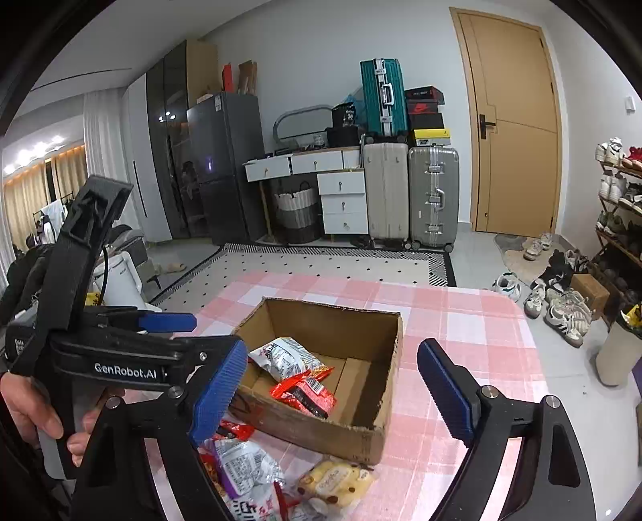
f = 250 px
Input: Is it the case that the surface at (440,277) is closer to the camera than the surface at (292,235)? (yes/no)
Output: yes
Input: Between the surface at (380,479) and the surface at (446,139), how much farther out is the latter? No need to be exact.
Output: about 1.3 m
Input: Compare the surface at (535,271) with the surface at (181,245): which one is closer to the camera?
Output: the surface at (535,271)
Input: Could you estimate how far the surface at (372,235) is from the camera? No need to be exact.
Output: about 2.0 m
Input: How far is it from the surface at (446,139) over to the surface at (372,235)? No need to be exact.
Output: about 1.0 m
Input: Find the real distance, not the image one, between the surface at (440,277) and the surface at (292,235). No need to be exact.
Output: about 1.4 m
